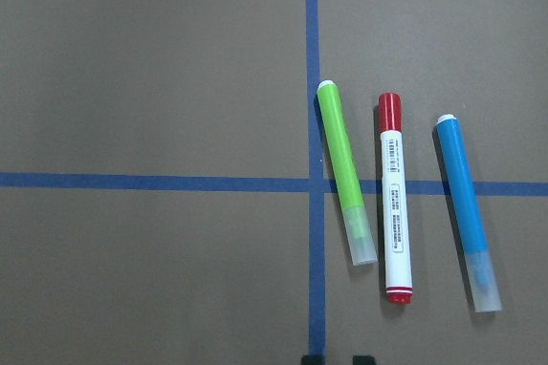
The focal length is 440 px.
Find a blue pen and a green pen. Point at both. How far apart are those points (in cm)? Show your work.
Blue pen: at (485, 294), depth: about 26.6 cm
Green pen: at (347, 182), depth: about 29.2 cm
Difference in the image plane: about 10.3 cm
Depth difference = 29.2 - 26.6 = 2.6 cm
Distance = sqrt(difference in the image plane^2 + depth difference^2) = sqrt(10.3^2 + 2.6^2) = 10.6 cm
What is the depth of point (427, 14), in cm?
36.8
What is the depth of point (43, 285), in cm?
26.7
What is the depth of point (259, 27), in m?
0.356
